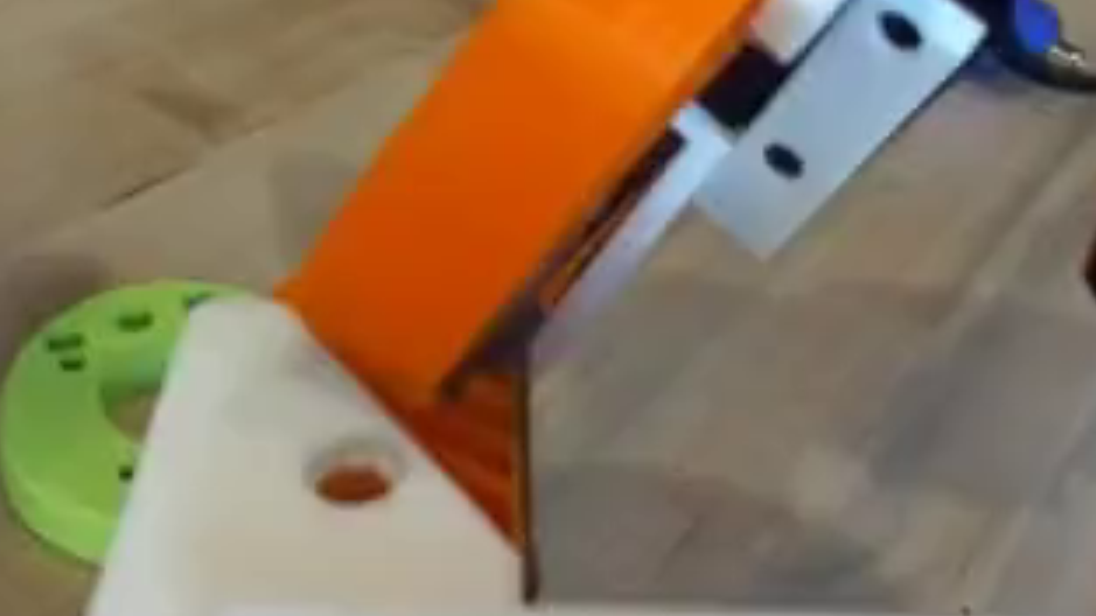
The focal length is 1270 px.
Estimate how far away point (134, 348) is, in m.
0.345
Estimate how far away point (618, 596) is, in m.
0.334
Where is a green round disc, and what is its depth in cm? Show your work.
Pixel: (85, 376)
Edges: (25, 522), (149, 283)
Span in the image = sqrt((149 - 25)^2 + (522 - 283)^2) = 269 px
True span: about 7.5 cm
Distance = focal length * true span / span in the image = 1270 * 7.5 / 269 = 35.4 cm
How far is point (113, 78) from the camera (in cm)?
47.7
